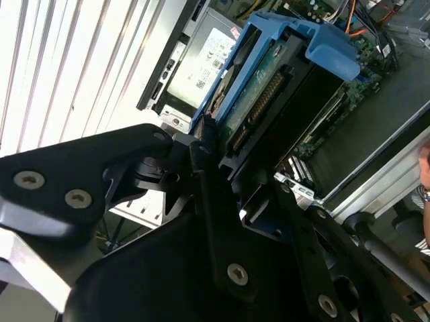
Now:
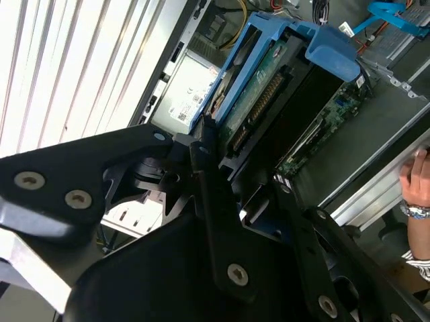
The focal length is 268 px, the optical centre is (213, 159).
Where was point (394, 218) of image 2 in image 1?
[406, 207]
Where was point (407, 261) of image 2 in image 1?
[421, 251]
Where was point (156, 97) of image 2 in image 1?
[174, 61]
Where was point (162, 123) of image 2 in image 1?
[178, 92]
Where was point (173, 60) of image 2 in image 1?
[194, 19]
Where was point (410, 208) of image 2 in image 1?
[428, 193]
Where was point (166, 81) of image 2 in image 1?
[186, 43]
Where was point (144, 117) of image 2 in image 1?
[161, 84]
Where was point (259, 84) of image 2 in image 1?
moved
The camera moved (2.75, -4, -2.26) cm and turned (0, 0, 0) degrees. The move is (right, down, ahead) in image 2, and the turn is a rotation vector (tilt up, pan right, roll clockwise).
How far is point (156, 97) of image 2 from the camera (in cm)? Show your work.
Same point in image 1: (174, 61)
Lens distortion: small
With the camera's turn undone = (174, 61) rotated by (0, 0, 0) degrees = (174, 61)
Shift in y = 61 − 97 = -36 px
Pixels from centre = 61 − 159 = -98 px
Depth = (focal length × move down − pixels from centre × move ahead) / shift = (268 × (-4) − (-98) × (-2.26)) / (-36) = (-1072 − 221.48) / (-36) = -1293.48 / (-36) = 35.9 cm
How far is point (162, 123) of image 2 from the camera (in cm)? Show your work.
Same point in image 1: (178, 92)
Lens distortion: small
With the camera's turn undone = (178, 92) rotated by (0, 0, 0) degrees = (178, 92)
Shift in y = 92 − 123 = -31 px
Pixels from centre = 92 − 159 = -67 px
Depth = (focal length × move down − pixels from centre × move ahead) / shift = (268 × (-4) − (-67) × (-2.26)) / (-31) = (-1072 − 151.42) / (-31) = -1223.42 / (-31) = 39.5 cm
